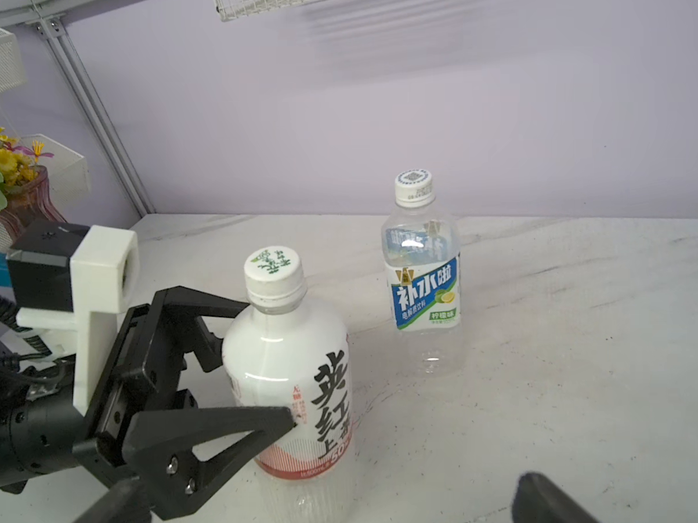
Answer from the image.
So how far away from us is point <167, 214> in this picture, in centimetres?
83.5 centimetres

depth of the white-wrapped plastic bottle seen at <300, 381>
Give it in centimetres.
20.0 centimetres

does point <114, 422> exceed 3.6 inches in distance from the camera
yes

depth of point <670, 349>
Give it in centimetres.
38.4 centimetres

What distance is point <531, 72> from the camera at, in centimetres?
50.8 centimetres

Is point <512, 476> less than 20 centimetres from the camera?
no

